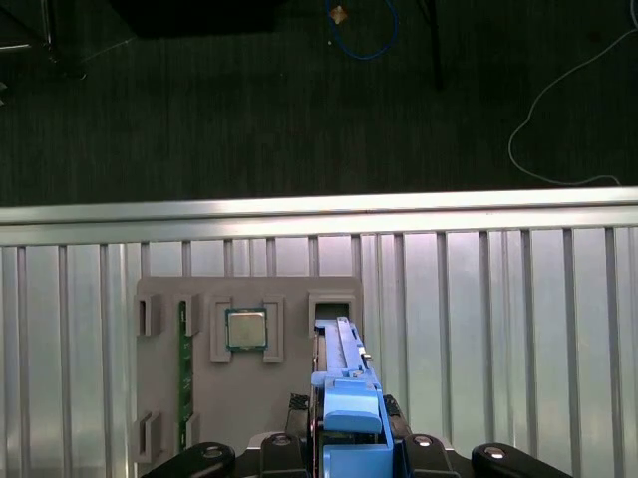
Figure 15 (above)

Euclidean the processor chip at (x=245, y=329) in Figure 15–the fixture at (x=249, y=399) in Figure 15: 7 cm
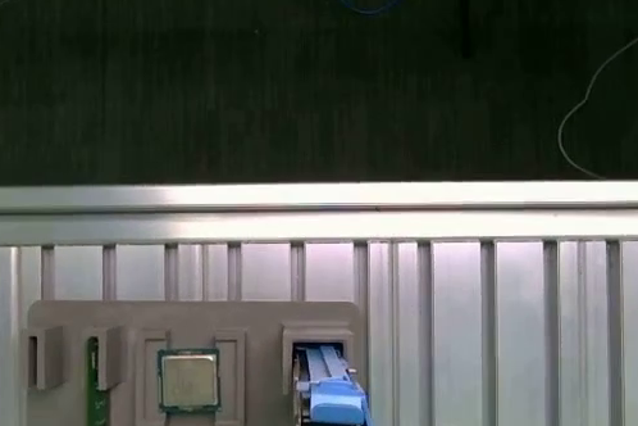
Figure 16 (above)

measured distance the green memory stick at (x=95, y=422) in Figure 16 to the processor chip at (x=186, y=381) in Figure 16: 6 cm
